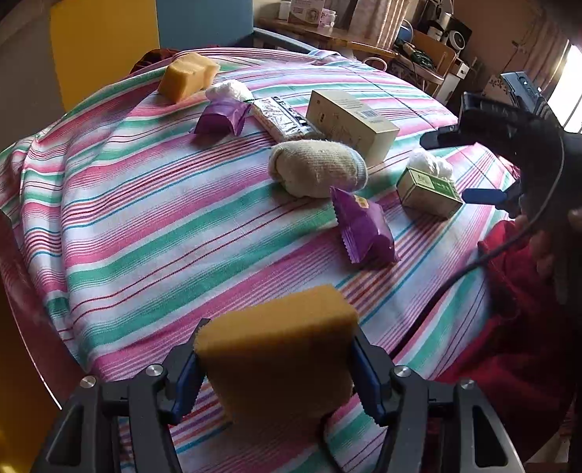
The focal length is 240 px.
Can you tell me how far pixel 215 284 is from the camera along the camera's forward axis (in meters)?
0.149

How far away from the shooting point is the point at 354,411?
0.384 feet

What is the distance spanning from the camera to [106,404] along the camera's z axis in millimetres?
48

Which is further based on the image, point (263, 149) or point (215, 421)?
point (263, 149)

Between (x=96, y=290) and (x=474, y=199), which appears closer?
(x=96, y=290)

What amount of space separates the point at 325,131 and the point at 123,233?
0.226 meters

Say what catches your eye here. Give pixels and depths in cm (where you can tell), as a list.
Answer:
- cream carton (352, 121): 22.3 cm
- orange sponge (277, 351): 8.4 cm
- rolled cream sock (316, 169): 17.5 cm
- purple packet (222, 118): 21.6 cm
- clear-wrapped snack bar (283, 120)
- striped tablecloth (145, 228): 16.0 cm

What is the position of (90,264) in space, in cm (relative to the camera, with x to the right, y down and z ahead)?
(-14.3, 1.6, 12.7)

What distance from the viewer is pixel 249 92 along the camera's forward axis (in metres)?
0.269

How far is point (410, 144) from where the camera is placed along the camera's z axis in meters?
0.316

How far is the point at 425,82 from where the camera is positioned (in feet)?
4.846

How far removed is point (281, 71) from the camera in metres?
0.383

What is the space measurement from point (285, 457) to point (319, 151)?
212mm

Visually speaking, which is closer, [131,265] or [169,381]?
[169,381]

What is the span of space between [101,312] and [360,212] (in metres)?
0.184

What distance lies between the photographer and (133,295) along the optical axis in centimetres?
13.0

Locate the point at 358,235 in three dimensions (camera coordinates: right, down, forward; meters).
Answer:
(0.045, -0.001, 0.156)

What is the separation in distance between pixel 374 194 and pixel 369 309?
0.394 ft
